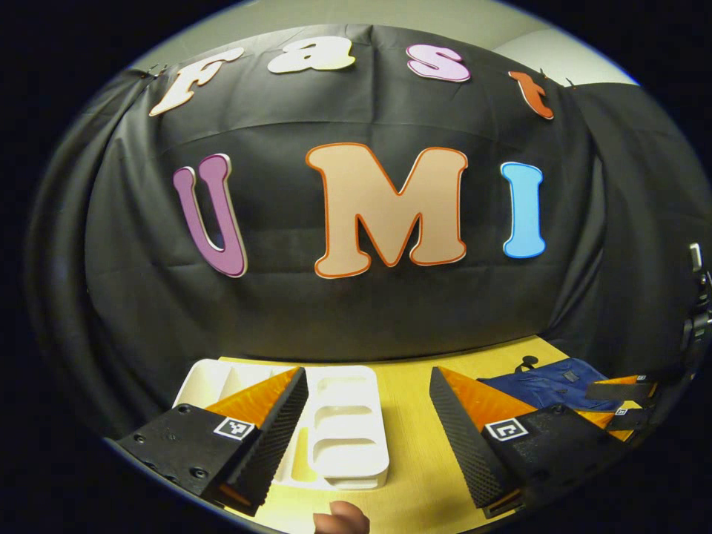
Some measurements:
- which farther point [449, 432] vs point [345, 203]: point [345, 203]
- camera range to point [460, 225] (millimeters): 401
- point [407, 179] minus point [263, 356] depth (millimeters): -125
